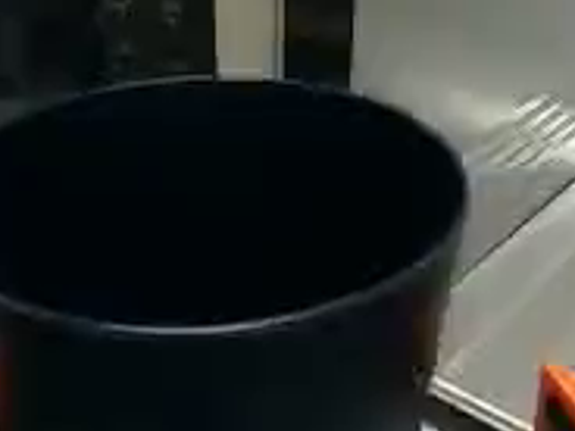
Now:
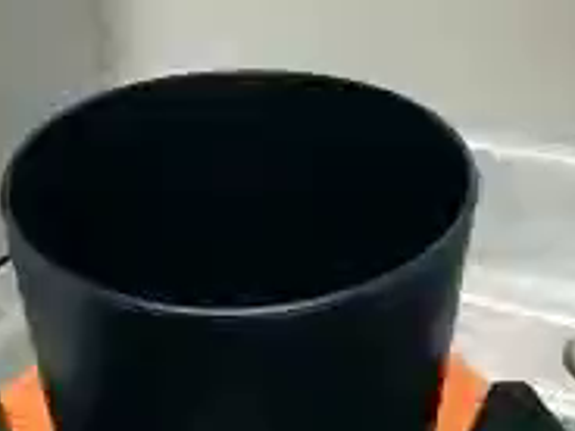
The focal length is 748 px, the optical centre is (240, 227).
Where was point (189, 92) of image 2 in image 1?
moved
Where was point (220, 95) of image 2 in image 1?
moved
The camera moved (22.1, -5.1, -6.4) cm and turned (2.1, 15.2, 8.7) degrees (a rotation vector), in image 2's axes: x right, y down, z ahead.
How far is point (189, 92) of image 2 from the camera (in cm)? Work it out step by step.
Same point in image 1: it moved, so can't triangulate
Estimated depth ≈ 13.6 cm
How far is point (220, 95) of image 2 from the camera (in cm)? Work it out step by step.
Same point in image 1: it moved, so can't triangulate
Estimated depth ≈ 13.7 cm
